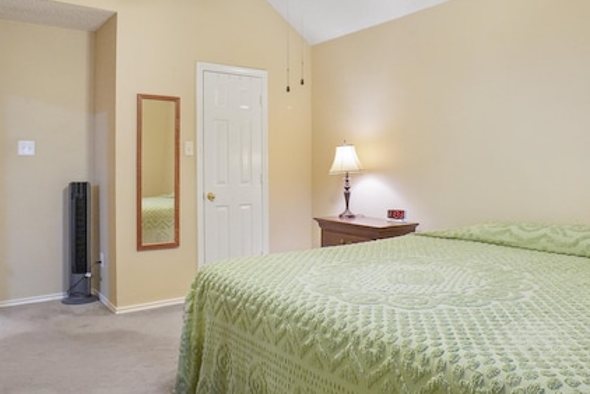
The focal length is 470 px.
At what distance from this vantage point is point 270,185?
4466mm

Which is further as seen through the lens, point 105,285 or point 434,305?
point 105,285

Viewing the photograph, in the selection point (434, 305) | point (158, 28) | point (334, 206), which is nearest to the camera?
point (434, 305)

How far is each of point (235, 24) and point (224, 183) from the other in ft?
4.72

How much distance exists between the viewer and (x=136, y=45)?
357cm

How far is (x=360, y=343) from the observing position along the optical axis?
1366 millimetres

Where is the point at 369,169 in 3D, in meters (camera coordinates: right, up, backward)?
(0.64, 0.24, -4.06)

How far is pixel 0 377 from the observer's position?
8.22 feet

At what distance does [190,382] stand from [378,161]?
2400mm

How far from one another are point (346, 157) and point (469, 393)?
2.88 metres

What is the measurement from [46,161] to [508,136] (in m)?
3.53

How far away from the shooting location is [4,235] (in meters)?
3.69

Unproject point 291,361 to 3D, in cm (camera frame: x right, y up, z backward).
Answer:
(-1, -54, -161)

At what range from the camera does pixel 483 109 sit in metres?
3.22

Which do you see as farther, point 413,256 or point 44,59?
point 44,59

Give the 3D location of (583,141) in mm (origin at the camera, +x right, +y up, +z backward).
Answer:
(1658, 324, -2735)

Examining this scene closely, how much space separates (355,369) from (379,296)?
0.35 m

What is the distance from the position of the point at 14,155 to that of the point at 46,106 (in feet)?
1.54

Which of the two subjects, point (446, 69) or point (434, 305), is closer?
point (434, 305)

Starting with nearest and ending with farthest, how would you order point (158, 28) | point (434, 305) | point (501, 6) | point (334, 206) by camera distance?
1. point (434, 305)
2. point (501, 6)
3. point (158, 28)
4. point (334, 206)

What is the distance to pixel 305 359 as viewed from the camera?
60.9 inches

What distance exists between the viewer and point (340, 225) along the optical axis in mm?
3746

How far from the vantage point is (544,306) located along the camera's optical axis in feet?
5.10
